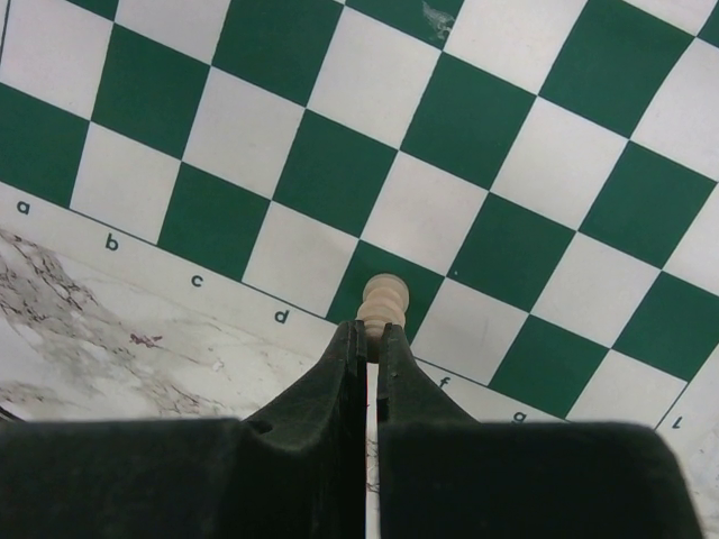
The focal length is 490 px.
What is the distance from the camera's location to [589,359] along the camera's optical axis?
0.193 metres

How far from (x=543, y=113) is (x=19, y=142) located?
199mm

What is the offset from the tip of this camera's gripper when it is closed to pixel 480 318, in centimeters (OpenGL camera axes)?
(4.3, 0.0, -4.5)

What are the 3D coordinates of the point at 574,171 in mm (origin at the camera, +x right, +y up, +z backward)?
(79, 36, -173)

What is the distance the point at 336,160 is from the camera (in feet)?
0.601

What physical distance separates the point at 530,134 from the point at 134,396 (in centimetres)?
20.3

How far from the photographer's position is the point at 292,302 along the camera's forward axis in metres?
0.203

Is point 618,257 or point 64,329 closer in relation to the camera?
point 618,257

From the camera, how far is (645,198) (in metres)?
0.172

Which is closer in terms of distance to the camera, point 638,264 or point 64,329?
point 638,264

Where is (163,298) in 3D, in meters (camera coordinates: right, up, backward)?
(-0.082, -0.012, -0.211)

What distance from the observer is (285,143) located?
184 mm

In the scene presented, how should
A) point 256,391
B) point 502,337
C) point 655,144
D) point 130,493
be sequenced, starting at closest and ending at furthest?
point 130,493
point 655,144
point 502,337
point 256,391

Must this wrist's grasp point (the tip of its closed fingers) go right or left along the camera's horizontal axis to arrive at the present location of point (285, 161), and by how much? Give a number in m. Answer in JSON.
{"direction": "left", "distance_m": 0.033}

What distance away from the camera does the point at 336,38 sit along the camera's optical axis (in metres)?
0.171

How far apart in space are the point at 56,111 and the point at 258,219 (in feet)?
0.281

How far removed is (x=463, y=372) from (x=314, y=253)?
79 mm

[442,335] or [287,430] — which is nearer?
[287,430]

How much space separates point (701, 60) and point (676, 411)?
0.454 ft

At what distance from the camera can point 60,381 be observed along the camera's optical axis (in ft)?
0.755

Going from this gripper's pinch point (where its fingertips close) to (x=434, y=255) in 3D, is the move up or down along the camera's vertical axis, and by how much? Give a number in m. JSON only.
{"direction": "up", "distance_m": 0.025}

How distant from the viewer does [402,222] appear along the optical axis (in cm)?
18.7

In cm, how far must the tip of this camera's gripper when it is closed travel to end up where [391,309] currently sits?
2.0

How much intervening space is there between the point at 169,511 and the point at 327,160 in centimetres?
16.2

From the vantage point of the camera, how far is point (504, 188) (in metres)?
0.178

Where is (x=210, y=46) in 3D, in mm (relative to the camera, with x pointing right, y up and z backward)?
(-53, 79, -177)

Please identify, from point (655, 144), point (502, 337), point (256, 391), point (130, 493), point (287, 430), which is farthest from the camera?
point (256, 391)
